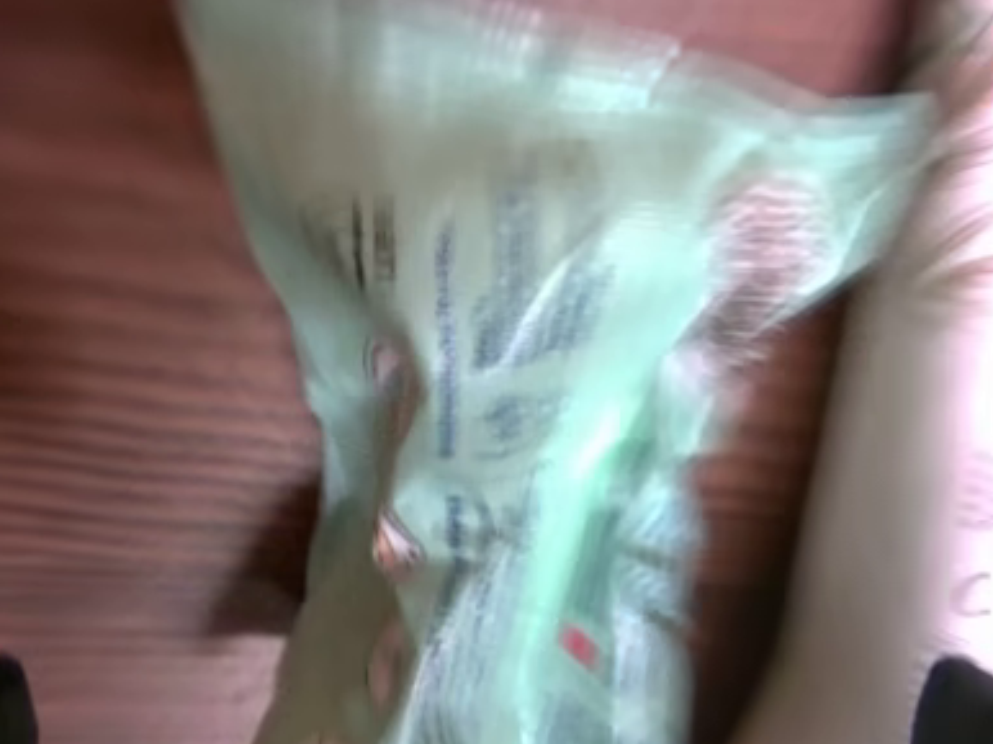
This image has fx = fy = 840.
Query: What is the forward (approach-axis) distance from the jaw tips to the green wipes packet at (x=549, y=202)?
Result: approx. 1.3 cm
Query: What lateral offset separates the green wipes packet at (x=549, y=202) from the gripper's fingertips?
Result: 1.0 cm right
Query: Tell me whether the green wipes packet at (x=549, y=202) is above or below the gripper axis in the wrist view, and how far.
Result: 5.4 cm up
